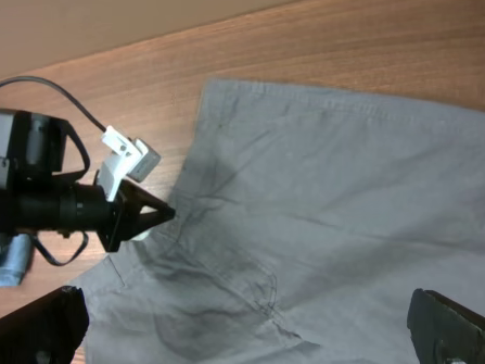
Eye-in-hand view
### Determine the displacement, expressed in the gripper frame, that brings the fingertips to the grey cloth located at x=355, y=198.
right 0.129 m / down 0.131 m / forward 0.307 m

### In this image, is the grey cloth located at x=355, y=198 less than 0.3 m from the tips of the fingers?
no

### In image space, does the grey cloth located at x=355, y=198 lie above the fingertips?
yes

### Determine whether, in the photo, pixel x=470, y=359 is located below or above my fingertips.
below

